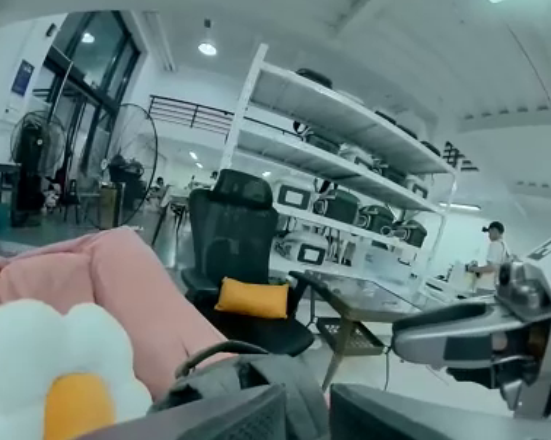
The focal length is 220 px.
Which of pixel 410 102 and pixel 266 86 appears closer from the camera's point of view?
pixel 266 86

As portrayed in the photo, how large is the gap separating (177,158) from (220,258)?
787.9cm

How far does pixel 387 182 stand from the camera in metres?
1.60

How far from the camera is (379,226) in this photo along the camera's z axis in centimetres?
181.9

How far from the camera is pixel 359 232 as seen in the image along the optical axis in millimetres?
1593

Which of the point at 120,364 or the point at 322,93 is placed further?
the point at 322,93

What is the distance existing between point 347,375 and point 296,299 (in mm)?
869

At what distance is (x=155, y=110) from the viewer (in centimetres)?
706.3

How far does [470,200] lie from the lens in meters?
4.35

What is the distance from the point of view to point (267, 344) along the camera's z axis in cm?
84.8

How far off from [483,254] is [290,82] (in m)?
5.46

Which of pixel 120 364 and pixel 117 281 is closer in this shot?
pixel 120 364

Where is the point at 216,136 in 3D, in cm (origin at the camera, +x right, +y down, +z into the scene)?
(-197.6, -283.0, 747.8)

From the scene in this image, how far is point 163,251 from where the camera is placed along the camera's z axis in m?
2.65

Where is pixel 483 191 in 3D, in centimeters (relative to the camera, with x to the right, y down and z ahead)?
(469.8, -95.4, 389.3)

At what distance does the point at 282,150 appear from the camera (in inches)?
67.98

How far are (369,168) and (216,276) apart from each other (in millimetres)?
1556
